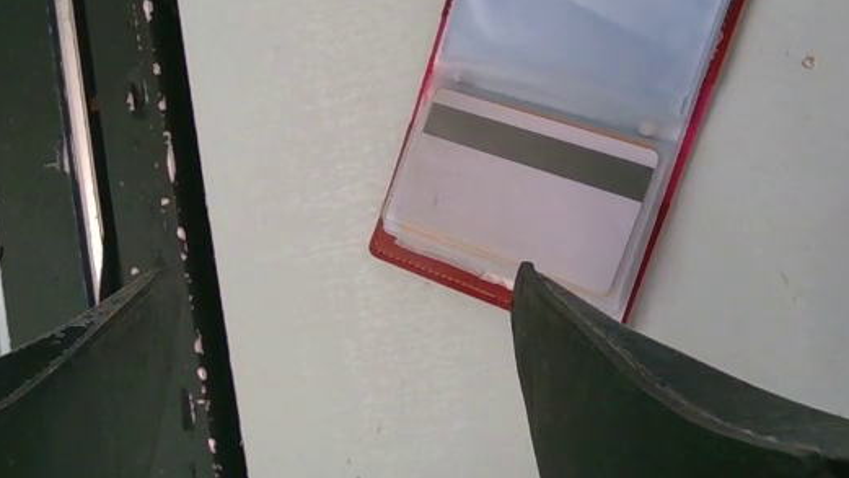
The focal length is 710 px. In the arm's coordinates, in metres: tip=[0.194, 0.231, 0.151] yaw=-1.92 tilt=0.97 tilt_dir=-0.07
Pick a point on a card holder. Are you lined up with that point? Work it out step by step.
Card holder: pixel (592, 10)
Where the gripper would land if it went straight down: (475, 258)
Error right in the picture: about 0.044 m
Error up in the picture: about 0.090 m
Picture right, in the arm's axes = (cos(yaw), sin(yaw)) = (cos(-1.92), sin(-1.92)) = (-0.342, -0.940)
Picture up, in the arm's axes = (-sin(yaw), cos(yaw)) = (0.940, -0.342)
Move = error right * picture right + error up * picture up = 0.044 * (-0.342, -0.940) + 0.090 * (0.940, -0.342) = (0.070, -0.072) m
New position = tip + move = (0.194, 0.231) + (0.070, -0.072) = (0.264, 0.159) m
Distance to move = sqrt(0.070^2 + (-0.072)^2) = 0.100 m
Lined up (within 0.02 m)? 0.100 >= 0.02, so no
